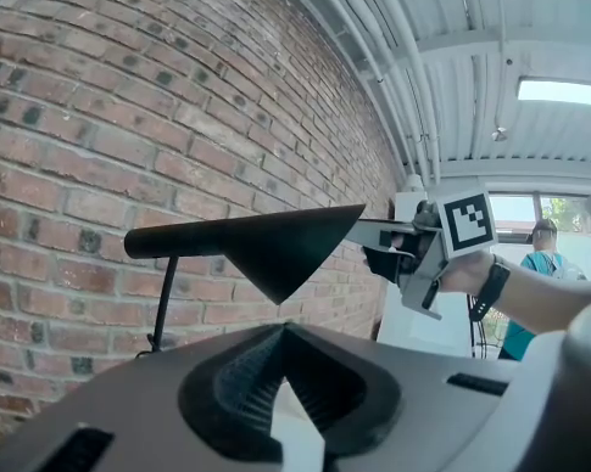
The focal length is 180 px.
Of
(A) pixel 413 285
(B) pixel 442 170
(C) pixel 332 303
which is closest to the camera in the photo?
(A) pixel 413 285

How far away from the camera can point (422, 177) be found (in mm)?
2035

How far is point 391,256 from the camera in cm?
24.1

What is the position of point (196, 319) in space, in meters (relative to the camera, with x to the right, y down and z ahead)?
(-0.212, 0.183, 0.348)

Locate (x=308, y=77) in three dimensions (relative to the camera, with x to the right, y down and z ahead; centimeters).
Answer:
(6.5, -64.9, 61.5)

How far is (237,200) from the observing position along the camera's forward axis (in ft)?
1.374

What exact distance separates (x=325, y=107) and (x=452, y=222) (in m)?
0.776

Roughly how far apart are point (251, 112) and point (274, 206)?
10.52 inches

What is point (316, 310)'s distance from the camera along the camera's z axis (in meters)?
0.706

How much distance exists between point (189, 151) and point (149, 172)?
0.093 metres

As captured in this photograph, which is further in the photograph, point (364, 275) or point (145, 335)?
point (364, 275)

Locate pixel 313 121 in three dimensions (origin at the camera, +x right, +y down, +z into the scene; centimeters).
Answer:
(7.5, -44.3, 64.2)

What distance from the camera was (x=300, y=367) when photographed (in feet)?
0.285

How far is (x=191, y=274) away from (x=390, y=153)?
194.9 cm

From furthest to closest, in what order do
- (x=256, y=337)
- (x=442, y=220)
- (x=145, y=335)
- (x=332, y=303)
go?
1. (x=332, y=303)
2. (x=145, y=335)
3. (x=442, y=220)
4. (x=256, y=337)

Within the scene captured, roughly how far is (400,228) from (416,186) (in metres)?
1.913

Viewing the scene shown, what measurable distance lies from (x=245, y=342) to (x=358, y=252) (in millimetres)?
1005

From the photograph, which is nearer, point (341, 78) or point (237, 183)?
point (237, 183)

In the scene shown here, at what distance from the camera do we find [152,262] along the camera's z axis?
11.10 inches

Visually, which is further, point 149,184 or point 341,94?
point 341,94

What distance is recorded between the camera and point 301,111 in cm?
58.4

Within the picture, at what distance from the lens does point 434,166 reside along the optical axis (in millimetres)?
1772

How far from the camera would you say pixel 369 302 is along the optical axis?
1.249m
